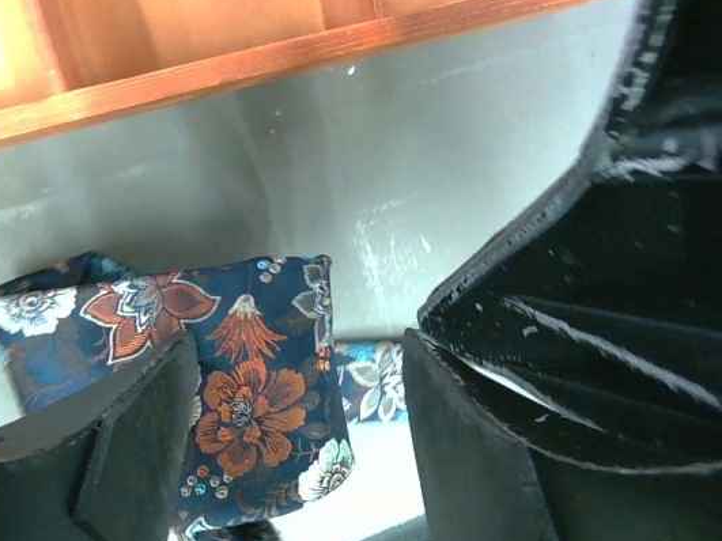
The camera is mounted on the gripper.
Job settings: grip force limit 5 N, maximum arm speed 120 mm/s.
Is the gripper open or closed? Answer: It is open.
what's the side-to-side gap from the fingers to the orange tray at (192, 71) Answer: 0.028 m to the left
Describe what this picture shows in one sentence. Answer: A gripper's dark fingers are over a folded navy floral cloth on a scuffed grey surface, with an orange-brown wooden tray or box along the top and a black object with worn, whitish edges on the right.
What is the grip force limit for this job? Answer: The grip force limit is 5 N.
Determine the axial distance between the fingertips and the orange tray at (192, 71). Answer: Approx. 0.047 m
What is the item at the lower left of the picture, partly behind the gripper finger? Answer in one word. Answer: Cloth
